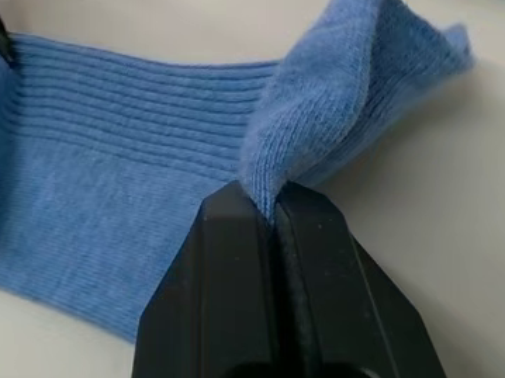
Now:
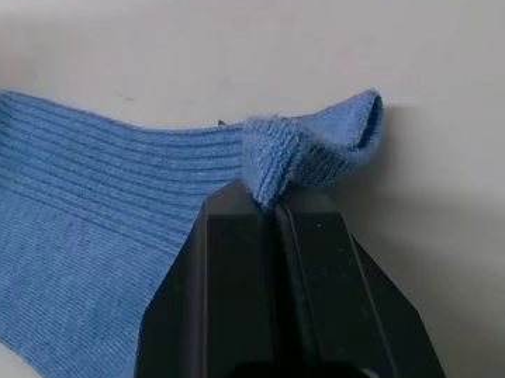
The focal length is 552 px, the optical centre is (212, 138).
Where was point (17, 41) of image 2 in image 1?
out of view
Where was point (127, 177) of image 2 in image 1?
[189, 192]
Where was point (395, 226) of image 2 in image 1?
out of view
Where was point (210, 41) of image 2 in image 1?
hidden
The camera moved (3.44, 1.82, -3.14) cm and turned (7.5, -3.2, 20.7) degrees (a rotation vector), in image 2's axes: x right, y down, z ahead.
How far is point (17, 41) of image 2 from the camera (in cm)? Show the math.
Same point in image 1: out of view, so can't triangulate
Estimated depth ≈ 27.0 cm
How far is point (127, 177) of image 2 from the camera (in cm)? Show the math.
Same point in image 1: (189, 192)
Lens distortion: small
Without the rotation = (189, 192) rotated by (-7.5, 3.2, -20.7) degrees = (253, 264)
Parallax in x = 253 − 127 = 126 px
Pixels from centre = 253 − 212 = 41 px
Depth = (focal length × move right − pixels from centre × move ahead) ÷ parallax = (552 × 3.44 − 41 × (-3.14)) ÷ 126 = (1898.88 − (-128.74)) ÷ 126 = 2027.62 ÷ 126 = 16.1 cm
